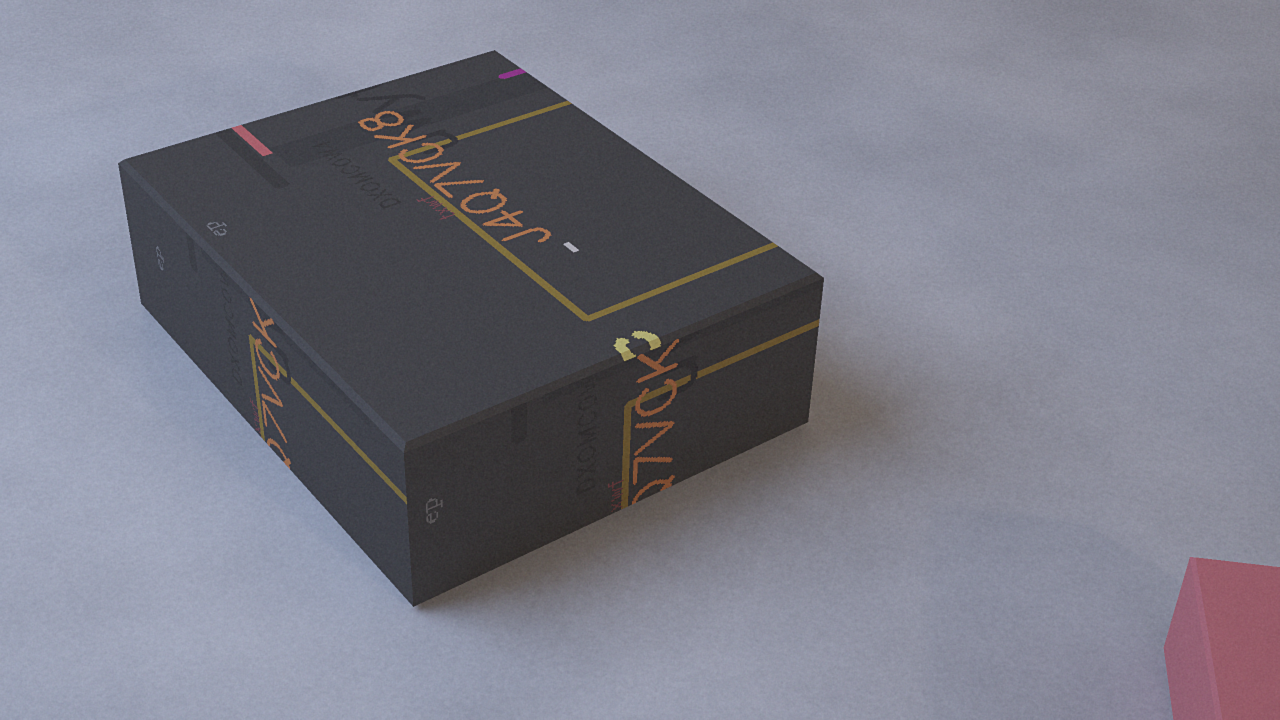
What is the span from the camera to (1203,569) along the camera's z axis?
215 mm

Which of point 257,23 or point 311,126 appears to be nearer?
point 311,126

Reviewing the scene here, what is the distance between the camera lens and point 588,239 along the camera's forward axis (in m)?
0.252

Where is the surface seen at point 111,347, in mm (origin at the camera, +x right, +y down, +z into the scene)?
(-81, -2, 273)

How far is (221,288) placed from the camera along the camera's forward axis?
247mm

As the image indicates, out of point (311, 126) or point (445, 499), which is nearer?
point (445, 499)

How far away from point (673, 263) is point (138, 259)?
0.087 meters

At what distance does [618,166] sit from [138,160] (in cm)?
7.2

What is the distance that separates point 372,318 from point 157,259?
50mm

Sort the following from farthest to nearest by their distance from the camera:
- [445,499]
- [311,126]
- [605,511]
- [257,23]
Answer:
[257,23], [311,126], [605,511], [445,499]

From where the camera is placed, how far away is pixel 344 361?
226 mm

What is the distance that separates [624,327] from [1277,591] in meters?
0.088

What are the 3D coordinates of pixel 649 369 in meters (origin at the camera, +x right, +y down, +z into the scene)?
(0.001, 0.001, 0.234)

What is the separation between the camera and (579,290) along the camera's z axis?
24.1 centimetres

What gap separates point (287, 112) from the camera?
0.915 feet

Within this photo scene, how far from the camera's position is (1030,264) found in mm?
300

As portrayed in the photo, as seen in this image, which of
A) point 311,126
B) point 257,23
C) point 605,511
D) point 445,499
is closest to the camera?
point 445,499

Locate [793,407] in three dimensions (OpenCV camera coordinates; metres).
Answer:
(0.022, 0.007, 0.258)

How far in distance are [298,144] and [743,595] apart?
9.9cm

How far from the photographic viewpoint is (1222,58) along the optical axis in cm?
36.6

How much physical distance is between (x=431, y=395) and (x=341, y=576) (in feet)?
0.099

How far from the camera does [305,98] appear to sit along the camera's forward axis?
34.0cm
